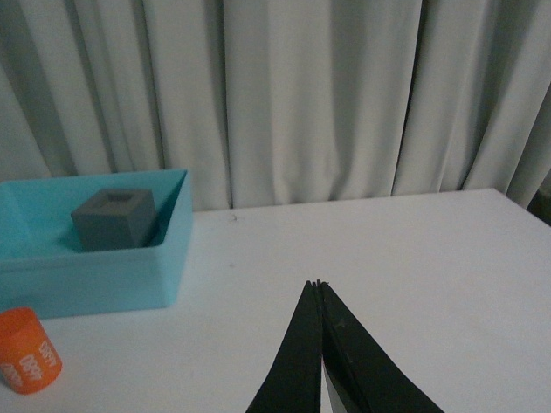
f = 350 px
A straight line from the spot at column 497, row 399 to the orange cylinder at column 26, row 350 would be 19 in long.
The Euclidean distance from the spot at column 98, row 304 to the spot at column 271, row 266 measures 10 in.
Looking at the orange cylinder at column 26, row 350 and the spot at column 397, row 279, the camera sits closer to the orange cylinder at column 26, row 350.
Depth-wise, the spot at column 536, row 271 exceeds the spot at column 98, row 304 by 3 in.
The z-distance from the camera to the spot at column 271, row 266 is 21 in.
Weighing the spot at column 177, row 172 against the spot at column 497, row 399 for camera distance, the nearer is the spot at column 497, row 399.
